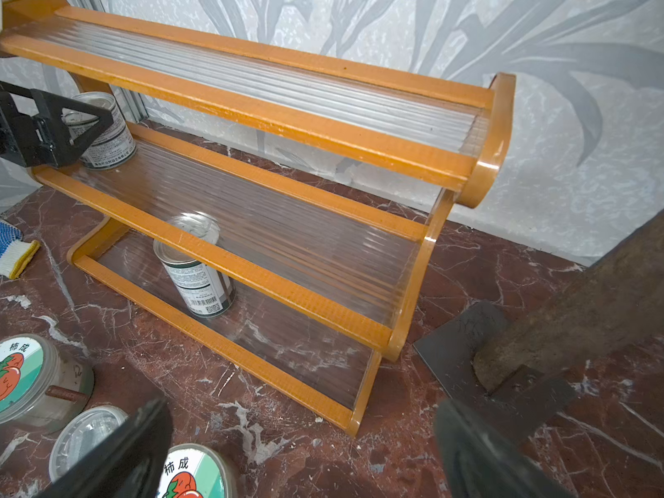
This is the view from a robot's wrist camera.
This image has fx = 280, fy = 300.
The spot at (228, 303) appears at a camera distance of 0.390 m.
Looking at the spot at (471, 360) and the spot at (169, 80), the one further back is the spot at (471, 360).
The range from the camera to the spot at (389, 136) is 0.179 m.
